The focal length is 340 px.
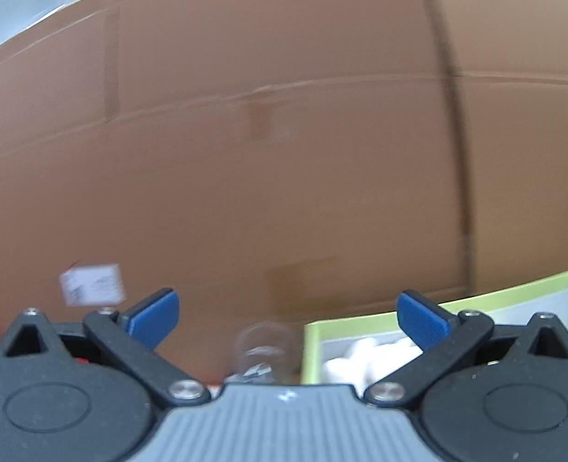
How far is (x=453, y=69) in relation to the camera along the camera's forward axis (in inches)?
11.84

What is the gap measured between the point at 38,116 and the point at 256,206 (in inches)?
11.76

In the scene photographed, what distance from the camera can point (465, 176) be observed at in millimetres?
316

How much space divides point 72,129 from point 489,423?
421mm

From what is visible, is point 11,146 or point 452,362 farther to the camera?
point 11,146

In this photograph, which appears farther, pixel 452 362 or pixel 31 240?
pixel 31 240

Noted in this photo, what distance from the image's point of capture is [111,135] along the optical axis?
325 mm

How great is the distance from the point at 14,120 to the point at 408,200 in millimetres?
488

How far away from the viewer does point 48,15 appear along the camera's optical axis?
1.018ft

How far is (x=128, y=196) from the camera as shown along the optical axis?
0.334 metres

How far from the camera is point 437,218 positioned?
32.5 cm

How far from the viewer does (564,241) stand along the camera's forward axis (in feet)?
1.032

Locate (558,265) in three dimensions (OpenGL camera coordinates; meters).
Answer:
(0.331, -0.045, -0.319)

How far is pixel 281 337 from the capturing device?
0.344 m

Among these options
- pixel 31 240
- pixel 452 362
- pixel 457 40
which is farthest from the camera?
pixel 31 240

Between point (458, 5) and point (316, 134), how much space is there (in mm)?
228

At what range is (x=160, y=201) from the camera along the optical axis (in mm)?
333

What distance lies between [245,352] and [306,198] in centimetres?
17.2

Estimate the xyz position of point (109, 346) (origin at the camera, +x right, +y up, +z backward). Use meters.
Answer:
(-0.041, -0.027, -0.070)

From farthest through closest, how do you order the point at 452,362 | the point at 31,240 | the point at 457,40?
the point at 31,240 → the point at 457,40 → the point at 452,362

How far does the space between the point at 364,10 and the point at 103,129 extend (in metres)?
0.304

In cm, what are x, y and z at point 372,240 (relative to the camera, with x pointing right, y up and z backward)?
(8.6, -1.0, -33.1)

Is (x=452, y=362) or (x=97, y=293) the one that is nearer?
(x=452, y=362)
